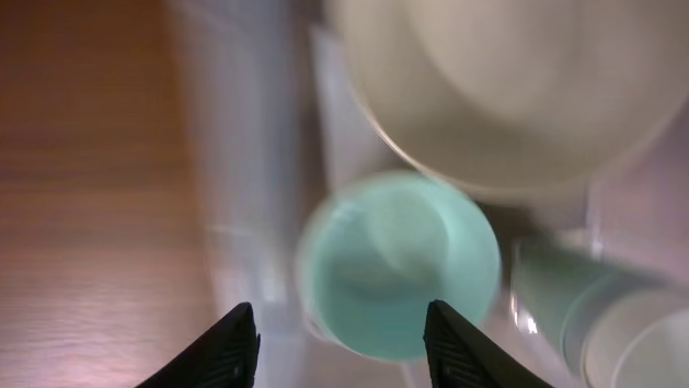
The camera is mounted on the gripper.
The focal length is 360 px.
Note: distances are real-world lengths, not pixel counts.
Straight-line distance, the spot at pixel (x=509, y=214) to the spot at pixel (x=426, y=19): 16 centimeters.
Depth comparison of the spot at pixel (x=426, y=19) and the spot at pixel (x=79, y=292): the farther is the spot at pixel (x=79, y=292).
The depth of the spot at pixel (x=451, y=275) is 27 centimeters.
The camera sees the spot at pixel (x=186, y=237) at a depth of 29 centimeters.
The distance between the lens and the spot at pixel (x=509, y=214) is 29 centimeters.
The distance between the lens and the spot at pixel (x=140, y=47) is 26 centimeters.
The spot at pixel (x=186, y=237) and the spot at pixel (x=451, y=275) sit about 21 centimeters from each other.
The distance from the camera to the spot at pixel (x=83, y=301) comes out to 29 centimeters.
